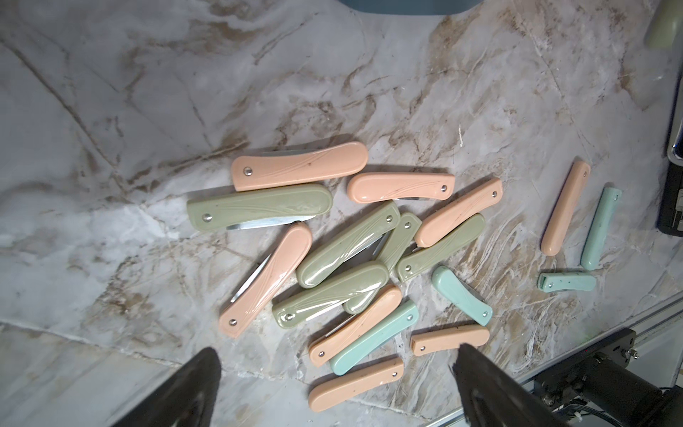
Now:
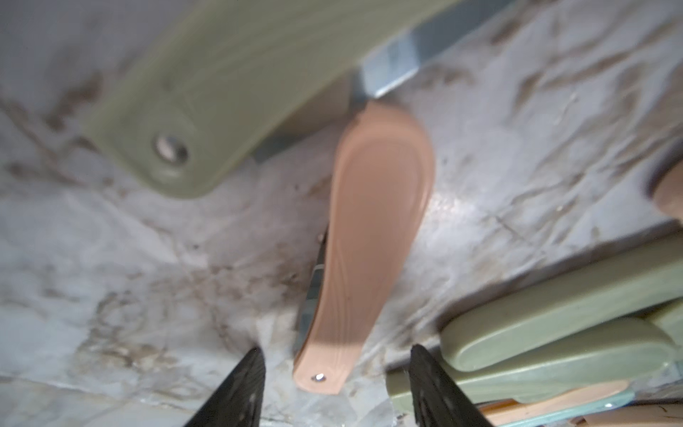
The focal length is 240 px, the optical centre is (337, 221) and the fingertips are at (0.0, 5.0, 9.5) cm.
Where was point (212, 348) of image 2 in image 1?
[175, 293]
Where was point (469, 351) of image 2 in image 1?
[305, 273]
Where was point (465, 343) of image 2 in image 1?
[302, 269]
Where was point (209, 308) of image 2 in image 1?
[176, 263]
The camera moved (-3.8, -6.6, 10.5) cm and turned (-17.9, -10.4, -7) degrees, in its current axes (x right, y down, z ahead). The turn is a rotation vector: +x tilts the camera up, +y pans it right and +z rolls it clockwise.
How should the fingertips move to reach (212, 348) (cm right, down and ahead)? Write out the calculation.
In image 1: (175, 293)
Lens distortion: small
Without the rotation = (175, 293) rotated by (17.9, 10.4, 7) degrees = (233, 198)
Shift in y = 198 - 348 = -150 px
Pixels from centre = 198 - 221 = -23 px
Depth = (focal length * move down - pixels from centre * move ahead) / shift = (240 * (-6.6) - (-23) * 10.5) / (-150) = (-1584 - (-241.5)) / (-150) = -1342.5 / (-150) = 8.9 cm
Right of the camera ≈ -4.6 cm
Down from the camera ≈ 4.4 cm
Offset = (right, down, depth) - fingertips = (-4.6, 4.4, 8.9) - (0.0, 5.0, 9.5) = (-4.6, -0.6, -0.6) cm
Between the fingers? maybe
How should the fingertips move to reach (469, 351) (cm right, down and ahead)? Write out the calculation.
In image 1: (305, 273)
Lens distortion: small
Without the rotation = (305, 273) rotated by (17.9, 10.4, 7) degrees = (348, 195)
Shift in y = 195 - 351 = -156 px
Pixels from centre = 195 - 221 = -26 px
Depth = (focal length * move down - pixels from centre * move ahead) / shift = (240 * (-6.6) - (-26) * 10.5) / (-156) = (-1584 - (-273)) / (-156) = -1311 / (-156) = 8.4 cm
Right of the camera ≈ 4.6 cm
Down from the camera ≈ 4.3 cm
Offset = (right, down, depth) - fingertips = (4.6, 4.3, 8.4) - (0.0, 5.0, 9.5) = (4.6, -0.7, -1.1) cm
Between the fingers? maybe
